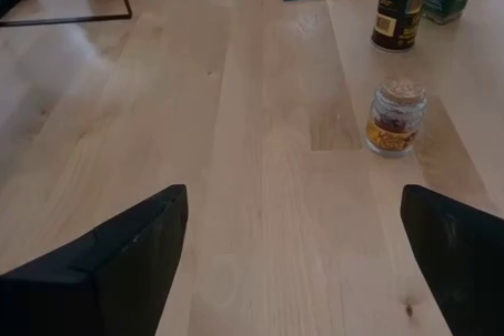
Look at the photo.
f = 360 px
which way should the gripper go, right or left, to line up with the green-lidded jar @ (444, 2)? Format: JSON
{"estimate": "right"}
Suppose the gripper doesn't move. Would the small cork-topped jar @ (397, 108) need to move left to come in line with it? Format: JSON
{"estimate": true}
which way does the green-lidded jar @ (444, 2) move in the image to get to the small cork-topped jar @ (397, 108), up or down? Format: JSON
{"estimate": "down"}
Okay, so there's the green-lidded jar @ (444, 2). Is the small cork-topped jar @ (397, 108) closer to the camera than that, or farther? Format: JSON
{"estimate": "closer"}
